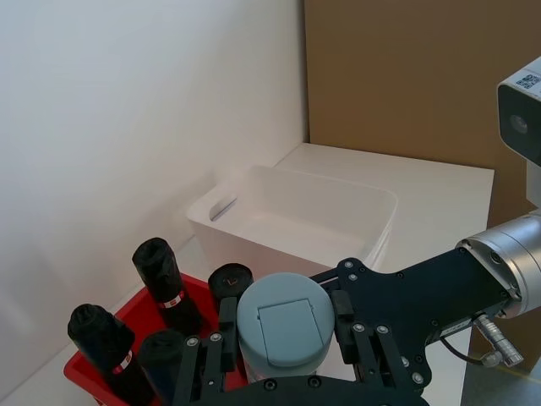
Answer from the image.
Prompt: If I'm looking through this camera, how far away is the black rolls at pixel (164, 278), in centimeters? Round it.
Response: Somewhere near 38 cm.

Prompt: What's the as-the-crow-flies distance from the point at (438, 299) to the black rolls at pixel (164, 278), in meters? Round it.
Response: roughly 0.29 m

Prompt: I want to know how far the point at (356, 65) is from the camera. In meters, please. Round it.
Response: I'd say 0.80 m.

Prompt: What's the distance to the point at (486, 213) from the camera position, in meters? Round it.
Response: The camera is 0.64 m from the point at (486, 213).

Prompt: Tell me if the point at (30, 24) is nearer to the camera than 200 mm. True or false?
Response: False

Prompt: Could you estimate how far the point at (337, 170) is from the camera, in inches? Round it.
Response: Around 32 in.

